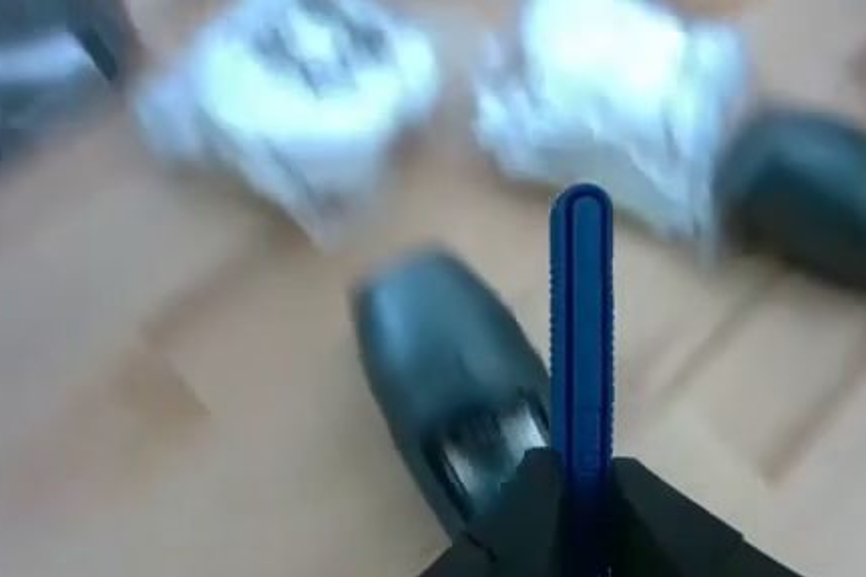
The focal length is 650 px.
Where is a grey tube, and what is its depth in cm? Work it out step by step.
Location: (453, 387)
Endpoints: (386, 419), (531, 346)
Apparent size = √((531 − 386)² + (419 − 346)²) = 162 px
Real size ≈ 4.2 cm
Distance from the camera = focal length × real size / apparent size = 650 × 4.2 / 162 = 16.9 cm
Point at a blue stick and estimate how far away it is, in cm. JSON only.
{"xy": [579, 344], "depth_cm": 9.4}
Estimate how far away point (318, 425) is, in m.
0.19
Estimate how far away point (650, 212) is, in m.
0.22
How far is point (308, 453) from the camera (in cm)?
19.0
